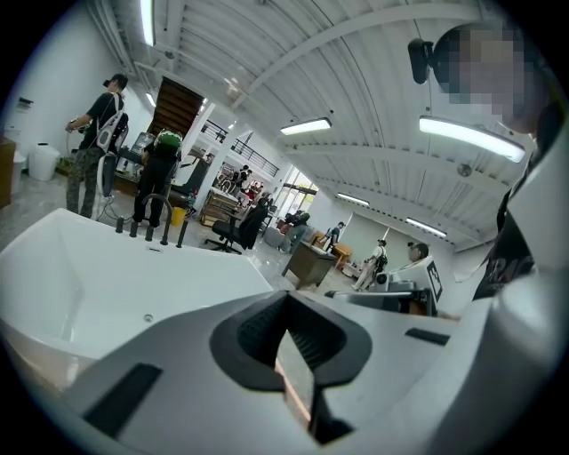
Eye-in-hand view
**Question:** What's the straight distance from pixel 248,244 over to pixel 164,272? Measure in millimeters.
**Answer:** 1212

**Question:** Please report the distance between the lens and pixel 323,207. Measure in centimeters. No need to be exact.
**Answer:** 429

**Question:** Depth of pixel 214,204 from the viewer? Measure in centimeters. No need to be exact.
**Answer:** 243

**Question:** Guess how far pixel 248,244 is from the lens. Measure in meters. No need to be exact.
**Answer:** 1.72

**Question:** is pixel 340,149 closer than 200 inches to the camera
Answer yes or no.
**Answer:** Yes

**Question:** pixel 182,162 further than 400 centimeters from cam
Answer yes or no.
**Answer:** No

